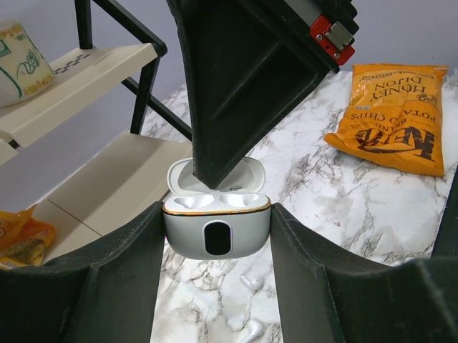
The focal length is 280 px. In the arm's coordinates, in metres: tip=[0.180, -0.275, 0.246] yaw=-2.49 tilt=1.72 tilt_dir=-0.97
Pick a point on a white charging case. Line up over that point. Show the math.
White charging case: pixel (222, 223)
Spot straight below the gripper: (218, 210)
Error right in the image ≈ 0.004 m
Error up in the image ≈ -0.017 m
Image right, in the arm's axes = (cos(yaw), sin(yaw)) = (cos(-2.49), sin(-2.49)) = (-0.795, -0.606)
Image up, in the arm's axes = (-sin(yaw), cos(yaw)) = (0.606, -0.795)
Move = error right × image right + error up × image up = 0.004 × (-0.795, -0.606) + (-0.017) × (0.606, -0.795) = (-0.013, 0.011) m
New position = tip + move = (0.180, -0.275) + (-0.013, 0.011) = (0.167, -0.264) m
Length of the move = √((-0.013)² + 0.011²) = 0.017 m
Already lined up (within 0.02 m)? 0.017 < 0.02, so yes
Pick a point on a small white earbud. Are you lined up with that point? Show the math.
Small white earbud: pixel (253, 284)
Spot straight below the gripper: (218, 210)
Error right in the image ≈ -0.027 m (measured parallel to the ground, though from here the point appears right of the landing spot)
Error up in the image ≈ 0.076 m (measured parallel to the ground, though from here the point appears below the landing spot)
Image right, in the arm's axes = (cos(yaw), sin(yaw)) = (cos(-2.49), sin(-2.49)) = (-0.795, -0.606)
Image up, in the arm's axes = (-sin(yaw), cos(yaw)) = (0.606, -0.795)
Move = error right × image right + error up × image up = -0.027 × (-0.795, -0.606) + 0.076 × (0.606, -0.795) = (0.068, -0.044) m
New position = tip + move = (0.180, -0.275) + (0.068, -0.044) = (0.248, -0.319) m
Length of the move = √(0.068² + (-0.044)²) = 0.081 m
Lined up (within 0.02 m)? 0.081 ≥ 0.02, so no
